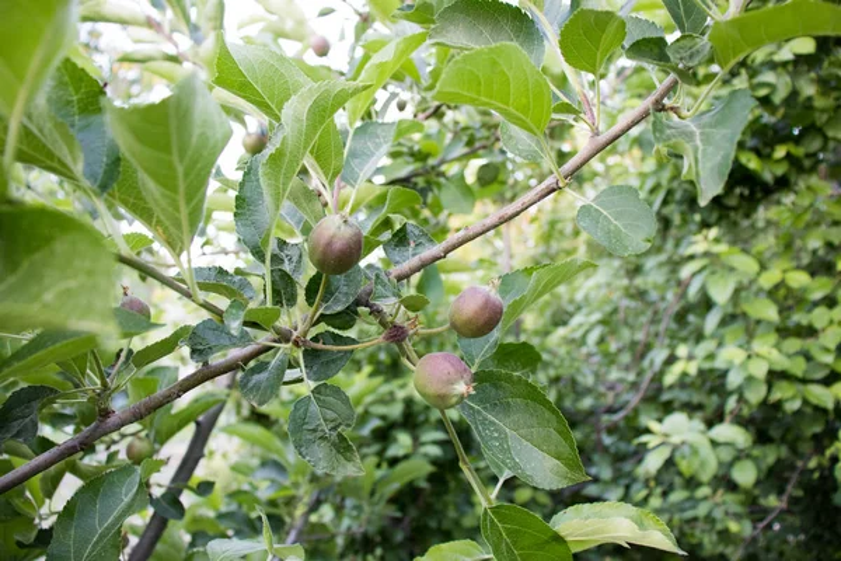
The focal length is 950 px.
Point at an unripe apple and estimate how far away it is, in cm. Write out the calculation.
Position in the image: (335, 244)
Endpoints: (328, 274), (342, 215)
Apparent size = √((342 - 328)² + (274 - 215)²) = 61 px
Real size ≈ 2.7 cm
Depth = focal length · real size / apparent size = 950 · 2.7 / 61 = 42.0 cm
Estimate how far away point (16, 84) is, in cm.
30.1
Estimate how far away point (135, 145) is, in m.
0.345
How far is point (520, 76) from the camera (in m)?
0.418
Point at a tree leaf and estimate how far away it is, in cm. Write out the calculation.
Position in the image: (173, 157)
Endpoints: (168, 246), (180, 82)
Apparent size = √((180 - 168)² + (246 - 82)²) = 164 px
Real size ≈ 6.1 cm
Depth = focal length · real size / apparent size = 950 · 6.1 / 164 = 35.3 cm
